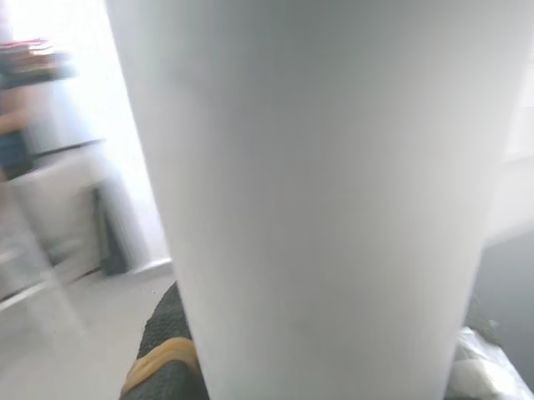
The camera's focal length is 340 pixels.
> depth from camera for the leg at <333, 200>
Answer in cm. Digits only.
4.1
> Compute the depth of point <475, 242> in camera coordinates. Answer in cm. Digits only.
5.1
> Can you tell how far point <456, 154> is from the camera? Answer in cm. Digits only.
4.1
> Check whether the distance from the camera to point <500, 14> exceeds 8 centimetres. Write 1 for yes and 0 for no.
0
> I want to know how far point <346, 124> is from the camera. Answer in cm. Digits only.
3.8
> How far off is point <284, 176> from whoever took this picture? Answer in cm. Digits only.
4.1
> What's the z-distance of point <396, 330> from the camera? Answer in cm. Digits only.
5.2
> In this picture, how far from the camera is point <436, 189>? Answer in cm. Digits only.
4.2
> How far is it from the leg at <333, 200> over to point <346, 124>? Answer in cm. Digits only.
0.9
